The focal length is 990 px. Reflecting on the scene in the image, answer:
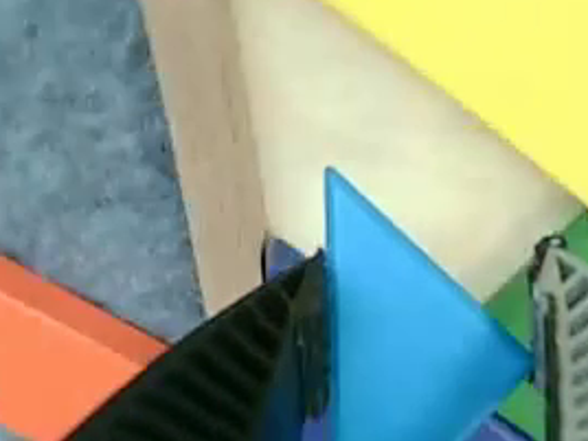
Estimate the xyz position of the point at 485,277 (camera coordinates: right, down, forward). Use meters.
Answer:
(0.031, 0.009, 0.158)

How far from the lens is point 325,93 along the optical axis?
14.5cm

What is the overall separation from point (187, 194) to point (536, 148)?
51mm

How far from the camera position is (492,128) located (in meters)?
0.136

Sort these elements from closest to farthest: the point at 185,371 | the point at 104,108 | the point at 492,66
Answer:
1. the point at 185,371
2. the point at 492,66
3. the point at 104,108

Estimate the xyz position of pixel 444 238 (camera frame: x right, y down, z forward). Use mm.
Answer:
(24, 3, 155)

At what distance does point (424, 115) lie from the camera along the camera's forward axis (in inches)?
5.71

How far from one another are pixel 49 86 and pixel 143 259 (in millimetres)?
32

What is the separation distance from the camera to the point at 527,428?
162mm

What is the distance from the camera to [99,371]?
6.56 inches

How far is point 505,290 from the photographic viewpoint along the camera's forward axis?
15.3 centimetres

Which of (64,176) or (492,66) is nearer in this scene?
(492,66)

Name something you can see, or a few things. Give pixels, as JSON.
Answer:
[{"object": "blue triangle", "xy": [404, 374]}]

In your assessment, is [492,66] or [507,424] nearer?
[492,66]

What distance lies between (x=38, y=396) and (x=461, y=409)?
0.076m

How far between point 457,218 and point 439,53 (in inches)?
1.25

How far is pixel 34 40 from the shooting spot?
148 mm

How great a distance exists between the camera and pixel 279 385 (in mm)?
112
